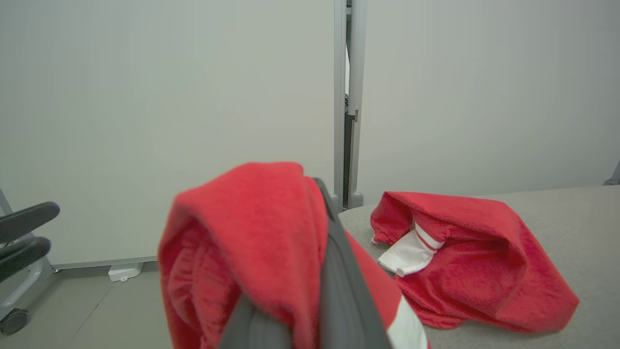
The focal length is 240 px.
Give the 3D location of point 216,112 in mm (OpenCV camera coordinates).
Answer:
(-235, -159, 613)

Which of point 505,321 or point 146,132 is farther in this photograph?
point 146,132

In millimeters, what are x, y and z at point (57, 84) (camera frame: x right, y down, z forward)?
(-600, -214, 540)

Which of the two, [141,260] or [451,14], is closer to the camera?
[451,14]

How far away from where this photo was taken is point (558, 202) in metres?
0.421

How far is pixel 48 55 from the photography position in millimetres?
514

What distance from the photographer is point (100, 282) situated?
2.494ft

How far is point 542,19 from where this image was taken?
58.9 centimetres

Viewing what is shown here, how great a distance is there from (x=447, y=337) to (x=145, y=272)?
0.919 meters

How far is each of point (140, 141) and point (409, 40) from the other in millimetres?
742

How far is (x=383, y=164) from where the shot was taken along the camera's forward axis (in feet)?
2.399

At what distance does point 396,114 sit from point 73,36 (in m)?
0.813

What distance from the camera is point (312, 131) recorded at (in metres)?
0.665

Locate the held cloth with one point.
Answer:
(242, 233)

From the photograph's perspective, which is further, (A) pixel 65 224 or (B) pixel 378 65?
(A) pixel 65 224

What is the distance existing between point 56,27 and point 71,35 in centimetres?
3.5

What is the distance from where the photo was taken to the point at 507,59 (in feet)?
2.061

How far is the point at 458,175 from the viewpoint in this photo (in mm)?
771
